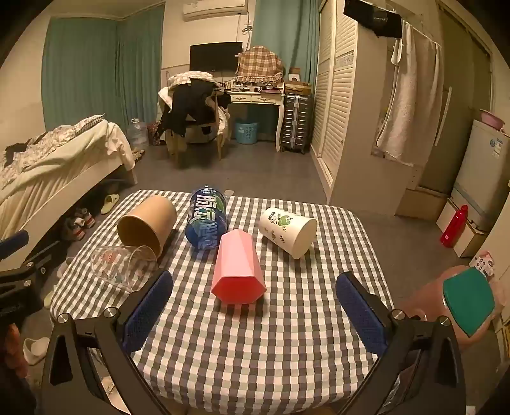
To drag a cursor across this photo from the white printed cup @ x=295, y=232 to the brown paper cup @ x=149, y=223, which way would you move the mouse, right or left? Answer: left
Would shoving the brown paper cup @ x=149, y=223 rightward bring it closer to the middle of the picture? Answer: yes
